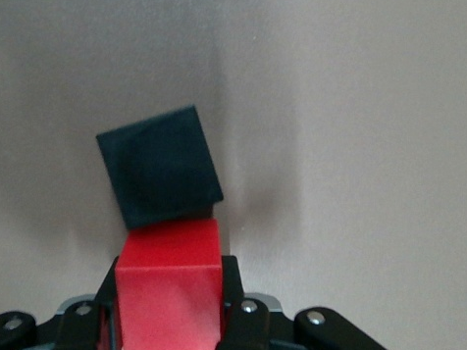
the black cube seen at x=159, y=166 measured width - 3.4 centimeters
the red cube seen at x=171, y=299 ↔ the black cube seen at x=159, y=166 distance - 4.2 centimeters
